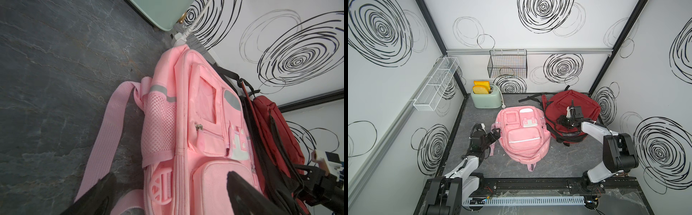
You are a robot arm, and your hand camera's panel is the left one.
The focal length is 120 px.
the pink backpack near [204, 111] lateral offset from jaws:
Right by 2.5 inches
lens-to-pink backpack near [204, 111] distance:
9.0 inches
